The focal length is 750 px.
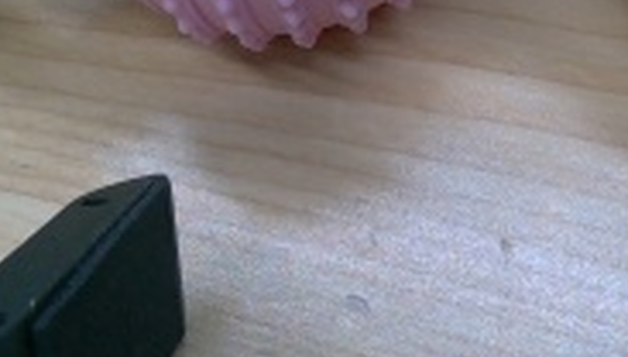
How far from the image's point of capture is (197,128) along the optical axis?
0.118 meters

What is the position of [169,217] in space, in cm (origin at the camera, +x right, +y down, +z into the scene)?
(-1.6, 0.5, 8.7)

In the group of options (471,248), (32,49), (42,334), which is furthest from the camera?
(32,49)

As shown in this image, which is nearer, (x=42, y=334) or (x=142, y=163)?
(x=42, y=334)

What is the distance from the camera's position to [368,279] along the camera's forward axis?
10.5 centimetres

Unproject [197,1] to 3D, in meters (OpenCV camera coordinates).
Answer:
(-0.015, -0.023, 0.101)

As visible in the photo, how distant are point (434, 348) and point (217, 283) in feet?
0.103

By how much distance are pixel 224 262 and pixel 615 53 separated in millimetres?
70

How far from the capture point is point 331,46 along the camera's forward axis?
12.3cm

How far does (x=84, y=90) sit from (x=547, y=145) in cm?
7.3

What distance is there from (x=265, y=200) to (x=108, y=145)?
2.6 centimetres

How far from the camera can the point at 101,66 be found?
0.125 m

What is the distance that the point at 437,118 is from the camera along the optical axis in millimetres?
115

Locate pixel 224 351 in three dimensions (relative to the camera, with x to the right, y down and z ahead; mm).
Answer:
(-12, 23, 102)

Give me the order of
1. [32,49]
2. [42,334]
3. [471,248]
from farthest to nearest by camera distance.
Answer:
[32,49] > [471,248] > [42,334]

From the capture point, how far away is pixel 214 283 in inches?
4.19

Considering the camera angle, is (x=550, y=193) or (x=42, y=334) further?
(x=550, y=193)

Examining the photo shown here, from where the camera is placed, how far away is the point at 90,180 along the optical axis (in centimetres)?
11.6

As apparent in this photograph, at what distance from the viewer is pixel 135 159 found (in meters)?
0.117

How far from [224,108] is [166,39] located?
17mm

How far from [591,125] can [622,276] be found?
0.025 m

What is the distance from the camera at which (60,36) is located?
129mm

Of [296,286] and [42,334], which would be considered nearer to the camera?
[42,334]
